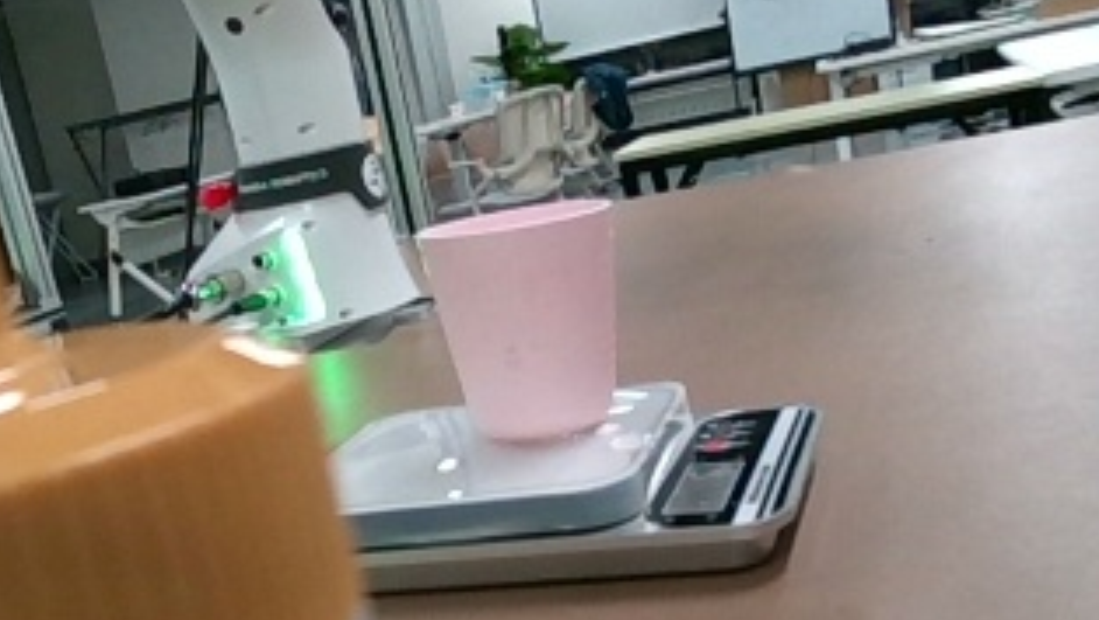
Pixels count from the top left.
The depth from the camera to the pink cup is 498 millimetres.
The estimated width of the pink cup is 64 millimetres.
